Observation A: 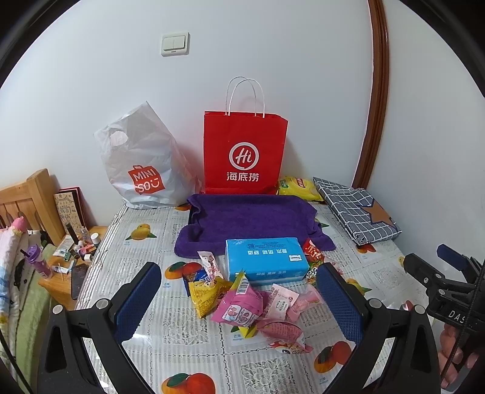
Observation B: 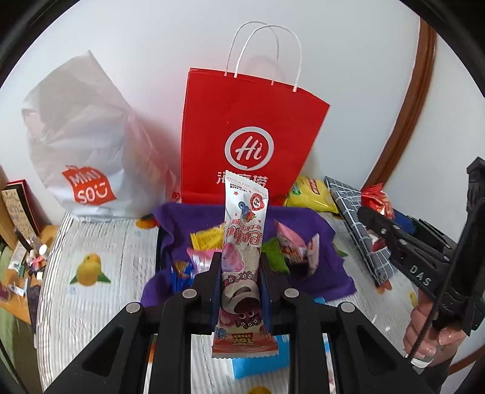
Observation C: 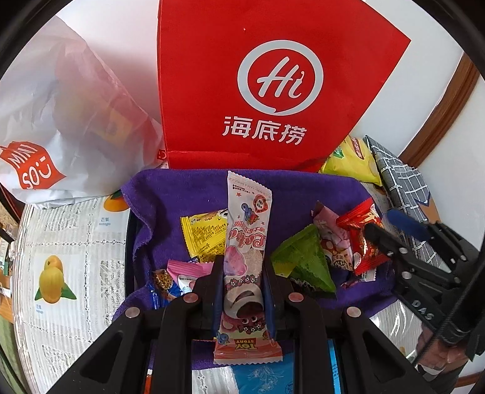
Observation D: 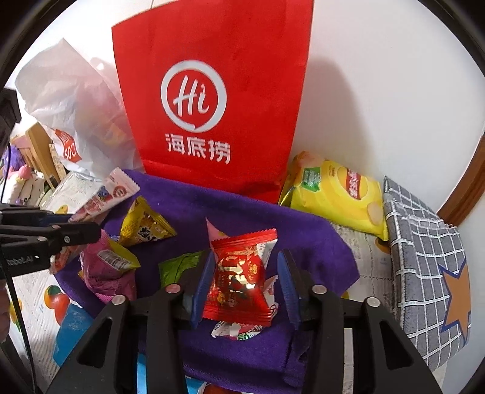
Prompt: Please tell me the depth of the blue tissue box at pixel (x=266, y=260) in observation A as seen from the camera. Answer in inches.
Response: It's about 13.0 inches away.

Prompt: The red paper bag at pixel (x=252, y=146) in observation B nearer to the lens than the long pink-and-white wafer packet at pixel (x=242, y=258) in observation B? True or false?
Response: False

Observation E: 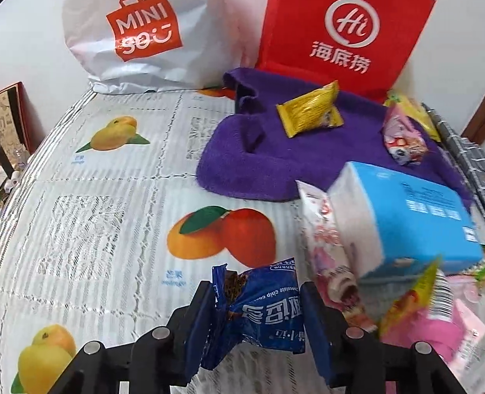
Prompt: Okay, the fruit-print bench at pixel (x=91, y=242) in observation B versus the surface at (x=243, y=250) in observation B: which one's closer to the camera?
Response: Should be the surface at (x=243, y=250) in observation B.

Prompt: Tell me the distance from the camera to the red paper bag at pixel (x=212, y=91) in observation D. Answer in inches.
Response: About 6.1 inches from the camera.

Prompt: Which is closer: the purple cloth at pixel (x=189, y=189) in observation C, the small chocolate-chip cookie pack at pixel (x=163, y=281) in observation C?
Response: The small chocolate-chip cookie pack is the nearer one.

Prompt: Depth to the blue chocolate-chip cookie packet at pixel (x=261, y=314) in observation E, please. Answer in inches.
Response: About 3.7 inches from the camera.

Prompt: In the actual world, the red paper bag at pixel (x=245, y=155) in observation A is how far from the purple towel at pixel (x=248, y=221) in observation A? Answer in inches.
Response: 7.3 inches

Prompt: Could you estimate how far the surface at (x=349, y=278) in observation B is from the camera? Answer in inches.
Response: Around 11.5 inches.

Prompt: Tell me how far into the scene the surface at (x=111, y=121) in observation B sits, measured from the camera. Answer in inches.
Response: 7.2 inches.

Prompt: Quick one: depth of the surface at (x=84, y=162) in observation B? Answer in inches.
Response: That's 7.4 inches.

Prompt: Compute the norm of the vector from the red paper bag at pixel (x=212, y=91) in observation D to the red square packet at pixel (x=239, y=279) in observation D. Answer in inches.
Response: They're about 6.6 inches apart.

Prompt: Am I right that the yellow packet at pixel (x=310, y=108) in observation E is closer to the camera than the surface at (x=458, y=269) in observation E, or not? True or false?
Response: False

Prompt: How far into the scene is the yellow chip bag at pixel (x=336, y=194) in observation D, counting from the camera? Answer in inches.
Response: It's roughly 9.4 inches from the lens.

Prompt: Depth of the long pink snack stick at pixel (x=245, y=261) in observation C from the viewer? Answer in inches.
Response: The long pink snack stick at pixel (x=245, y=261) in observation C sits about 4.2 inches away.

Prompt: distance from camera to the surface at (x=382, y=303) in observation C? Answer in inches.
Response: The depth is 6.6 inches.

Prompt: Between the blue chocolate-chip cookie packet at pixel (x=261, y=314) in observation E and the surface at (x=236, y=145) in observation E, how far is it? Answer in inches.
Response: Close to 5.1 inches.

